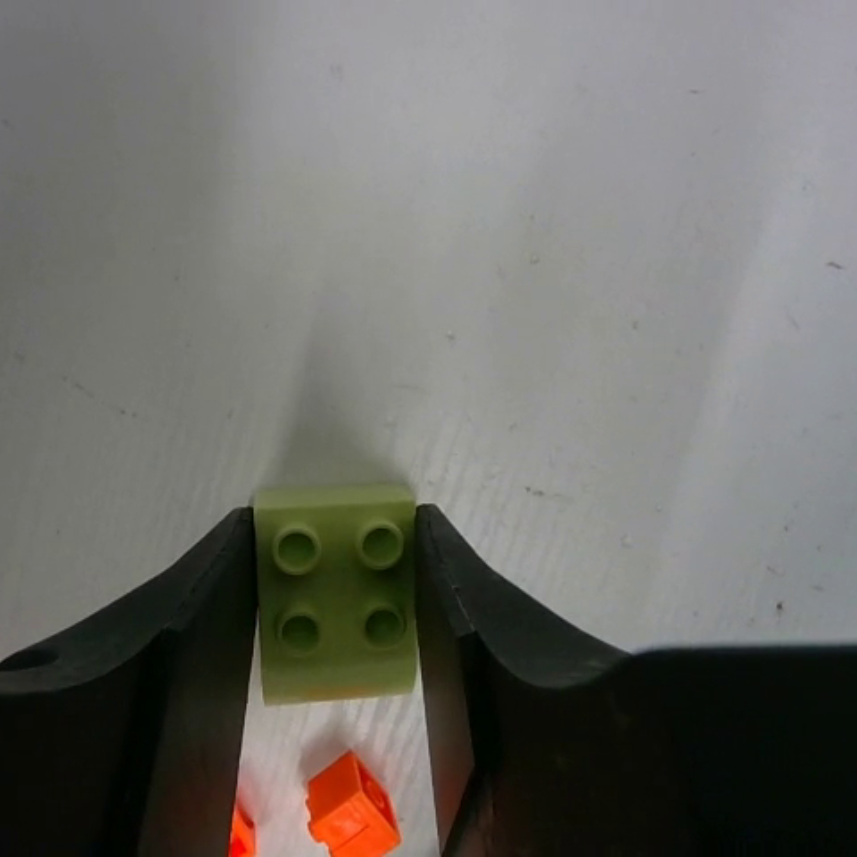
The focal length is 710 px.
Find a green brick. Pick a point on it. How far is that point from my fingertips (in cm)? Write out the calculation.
Where the fingertips would meet: pixel (339, 525), depth ≈ 14.9 cm
Green brick: pixel (334, 545), depth ≈ 13.7 cm
Forward = object depth − fingertip depth = 13.7 − 14.9 = -1.2 cm
Right of the fingertips ≈ -0.1 cm
Down from the fingertips ≈ 0.2 cm
Distance = √(forward² + right² + down²) = √((-1.2)² + (-0.1)² + 0.2²) = 1.2 cm
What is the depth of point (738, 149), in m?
0.161
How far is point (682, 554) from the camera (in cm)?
17.0
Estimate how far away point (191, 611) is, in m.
0.091
